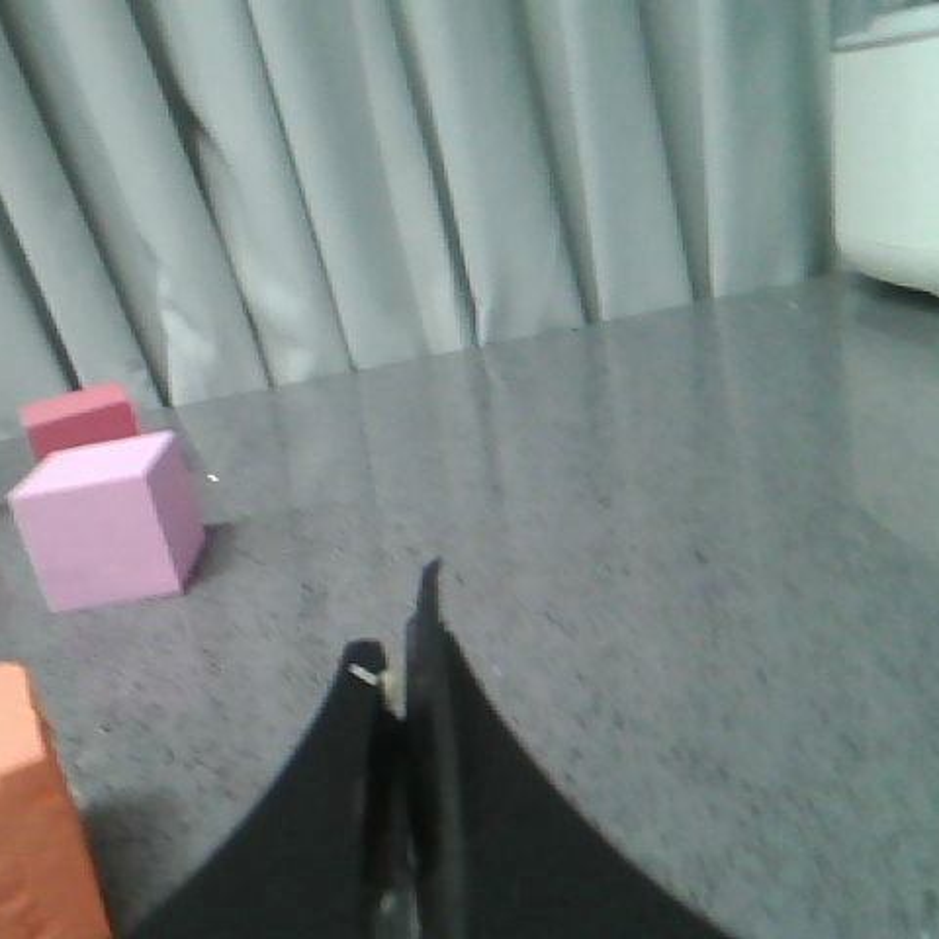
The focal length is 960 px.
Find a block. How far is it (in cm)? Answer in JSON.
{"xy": [106, 513], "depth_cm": 43.2}
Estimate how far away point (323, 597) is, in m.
0.41
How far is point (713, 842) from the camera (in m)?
0.24
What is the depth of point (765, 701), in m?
0.29
